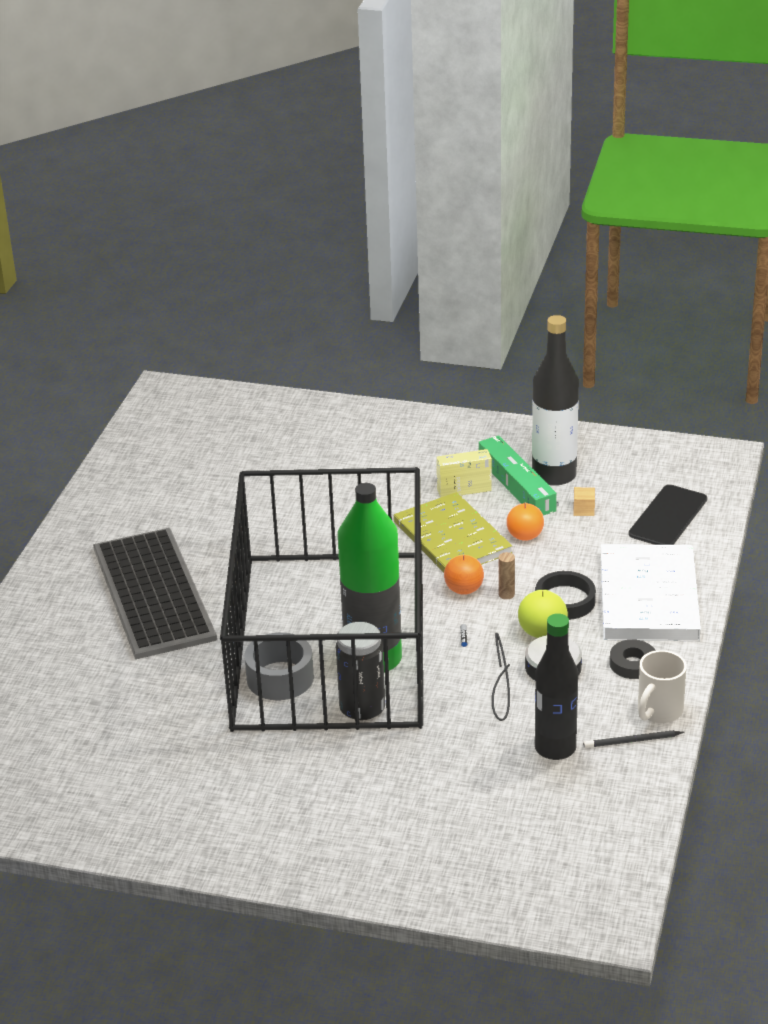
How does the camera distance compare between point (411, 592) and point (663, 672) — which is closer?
point (663, 672)

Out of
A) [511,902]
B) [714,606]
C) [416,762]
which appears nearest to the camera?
[511,902]

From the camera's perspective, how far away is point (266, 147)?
6008mm

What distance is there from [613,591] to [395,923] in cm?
74.5

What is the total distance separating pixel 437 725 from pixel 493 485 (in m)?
0.61

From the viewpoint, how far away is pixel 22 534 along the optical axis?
4.51 meters

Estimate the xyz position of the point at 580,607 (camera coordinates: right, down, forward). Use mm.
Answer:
(304, 148, 3234)

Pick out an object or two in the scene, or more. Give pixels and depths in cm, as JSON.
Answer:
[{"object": "keyboard", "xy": [154, 593], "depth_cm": 330.4}]

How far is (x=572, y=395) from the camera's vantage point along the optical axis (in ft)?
11.30

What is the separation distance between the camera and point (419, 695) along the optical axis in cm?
301.2

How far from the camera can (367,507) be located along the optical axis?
3007 mm

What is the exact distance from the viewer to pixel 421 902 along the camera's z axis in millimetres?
2770

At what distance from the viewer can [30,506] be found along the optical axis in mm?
4594

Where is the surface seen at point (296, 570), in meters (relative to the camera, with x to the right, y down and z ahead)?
(-0.141, 0.094, 3.368)

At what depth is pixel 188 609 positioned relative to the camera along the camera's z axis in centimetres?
327.3

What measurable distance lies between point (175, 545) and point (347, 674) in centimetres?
52.0

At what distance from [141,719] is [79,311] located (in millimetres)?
2376

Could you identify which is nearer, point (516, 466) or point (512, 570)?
point (512, 570)
